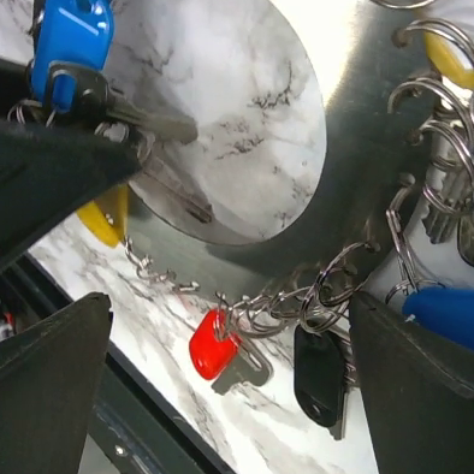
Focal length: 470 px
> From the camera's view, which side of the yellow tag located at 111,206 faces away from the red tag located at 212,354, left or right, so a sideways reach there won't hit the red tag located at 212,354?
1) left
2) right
1) left
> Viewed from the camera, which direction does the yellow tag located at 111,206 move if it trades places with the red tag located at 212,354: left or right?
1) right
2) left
1) right
